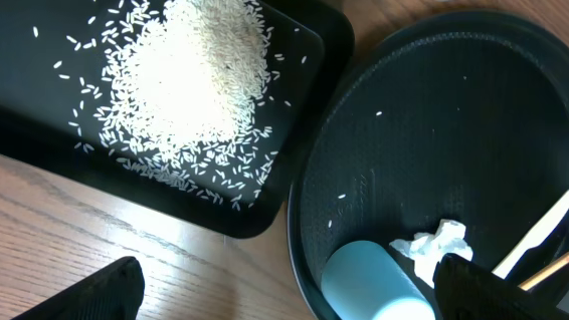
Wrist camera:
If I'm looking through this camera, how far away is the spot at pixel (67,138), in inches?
That's 9.7 inches.
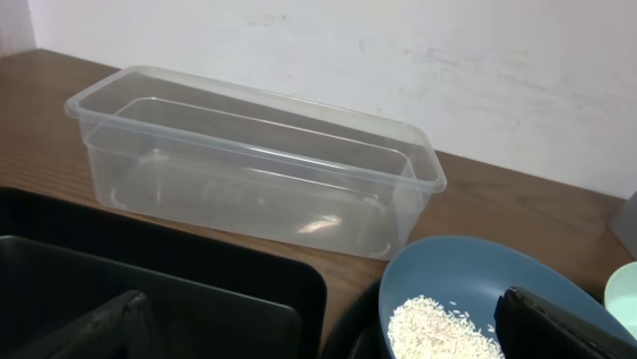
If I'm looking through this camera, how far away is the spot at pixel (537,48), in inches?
That's 20.0 inches.
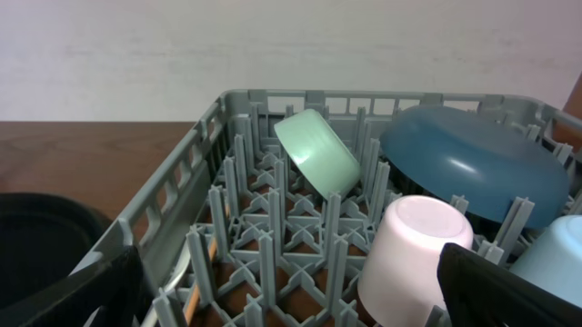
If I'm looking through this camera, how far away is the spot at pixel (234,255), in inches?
That's 11.8 inches.
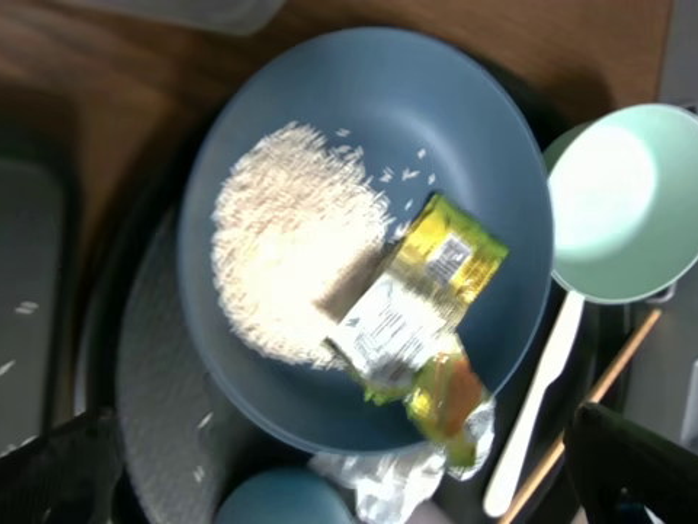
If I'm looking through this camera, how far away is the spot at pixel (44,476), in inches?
That's 2.8 inches.
